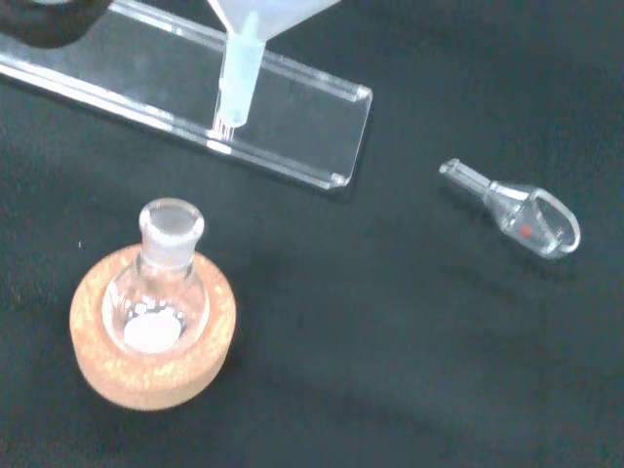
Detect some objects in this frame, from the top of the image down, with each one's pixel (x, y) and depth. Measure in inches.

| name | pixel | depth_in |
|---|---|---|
| clear plastic tray | [152, 67] | 16.5 |
| glass round-bottom flask | [158, 304] | 11.0 |
| cork ring stand | [125, 380] | 10.9 |

